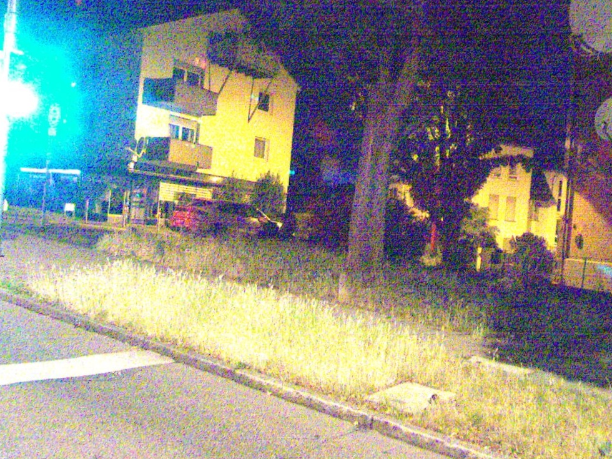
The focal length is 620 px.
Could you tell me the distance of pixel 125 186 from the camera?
1413 inches

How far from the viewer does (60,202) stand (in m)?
34.9

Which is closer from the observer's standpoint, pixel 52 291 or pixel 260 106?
pixel 52 291

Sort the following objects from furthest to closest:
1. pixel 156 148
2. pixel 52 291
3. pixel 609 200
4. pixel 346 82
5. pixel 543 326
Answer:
pixel 156 148 → pixel 346 82 → pixel 609 200 → pixel 543 326 → pixel 52 291

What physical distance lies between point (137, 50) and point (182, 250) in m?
20.2

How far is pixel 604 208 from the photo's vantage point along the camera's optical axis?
63.7 feet

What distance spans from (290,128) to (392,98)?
2757cm

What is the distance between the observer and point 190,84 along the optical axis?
31366 millimetres

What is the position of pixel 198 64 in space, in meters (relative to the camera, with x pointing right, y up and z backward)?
(-5.43, 8.30, -33.35)

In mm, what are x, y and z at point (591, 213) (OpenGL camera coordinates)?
(9843, 540, -20074)

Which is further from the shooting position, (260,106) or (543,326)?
(260,106)

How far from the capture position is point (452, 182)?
21192 millimetres

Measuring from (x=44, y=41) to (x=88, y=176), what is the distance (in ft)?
25.3

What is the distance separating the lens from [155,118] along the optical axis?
104ft

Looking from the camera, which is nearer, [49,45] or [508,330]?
[508,330]

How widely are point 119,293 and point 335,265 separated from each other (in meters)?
5.63

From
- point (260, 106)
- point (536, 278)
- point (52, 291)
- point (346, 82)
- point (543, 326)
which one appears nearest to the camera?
point (52, 291)

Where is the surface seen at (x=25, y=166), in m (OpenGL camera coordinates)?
(-15.32, 3.41, -37.42)

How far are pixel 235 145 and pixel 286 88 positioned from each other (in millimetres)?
5447

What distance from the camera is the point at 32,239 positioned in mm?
14700

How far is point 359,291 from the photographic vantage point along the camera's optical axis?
1058 centimetres

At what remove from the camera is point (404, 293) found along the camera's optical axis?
10.6 m

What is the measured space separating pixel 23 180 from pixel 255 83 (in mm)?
13774
